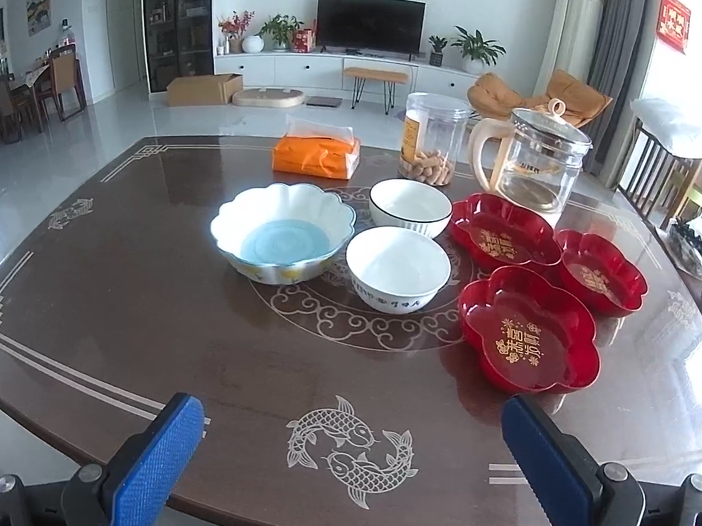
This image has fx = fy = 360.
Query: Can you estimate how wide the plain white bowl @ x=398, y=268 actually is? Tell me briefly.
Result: 109 millimeters
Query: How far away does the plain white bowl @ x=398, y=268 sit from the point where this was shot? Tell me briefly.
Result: I'd say 409 millimeters.
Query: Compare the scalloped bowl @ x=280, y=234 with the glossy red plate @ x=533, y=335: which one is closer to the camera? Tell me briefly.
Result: The glossy red plate is closer to the camera.
